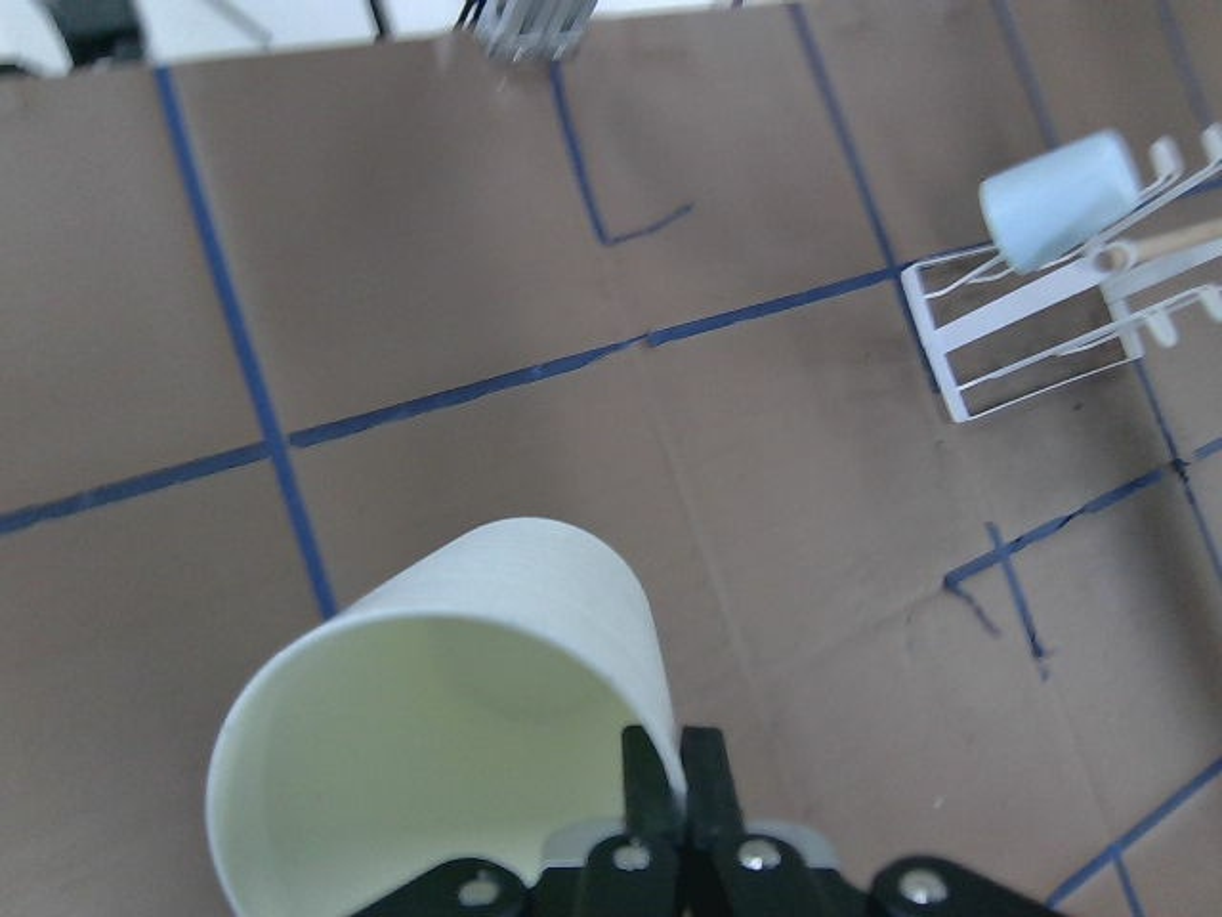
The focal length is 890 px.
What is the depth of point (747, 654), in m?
0.600
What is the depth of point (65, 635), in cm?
45.4
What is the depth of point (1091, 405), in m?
0.780
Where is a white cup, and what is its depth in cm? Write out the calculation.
Location: (1045, 205)
Endpoints: (1042, 155), (1082, 242)
Span in the image = sqrt((1082 - 1042)**2 + (242 - 155)**2) = 96 px
Real span ~ 6.8 cm
Distance from the camera = focal length * real span / span in the image = 890 * 6.8 / 96 = 63.0 cm
